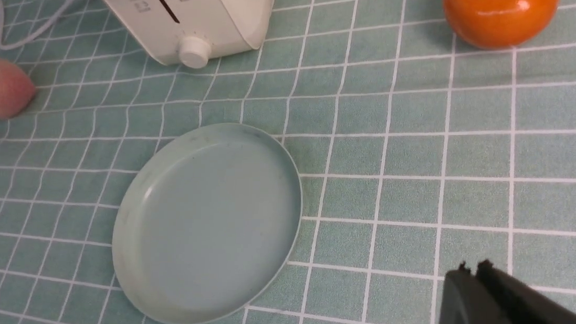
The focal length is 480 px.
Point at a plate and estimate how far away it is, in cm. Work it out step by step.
Pixel: (207, 226)
Edges: (138, 308), (276, 141)
Apparent span = √((276 - 138)² + (308 - 141)²) = 217 px
Actual span ≈ 19.5 cm
Distance from the camera = focal length × actual span / apparent span = 480 × 19.5 / 217 = 43.1 cm
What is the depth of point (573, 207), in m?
0.334
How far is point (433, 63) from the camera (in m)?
0.425
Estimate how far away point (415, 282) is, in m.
0.356
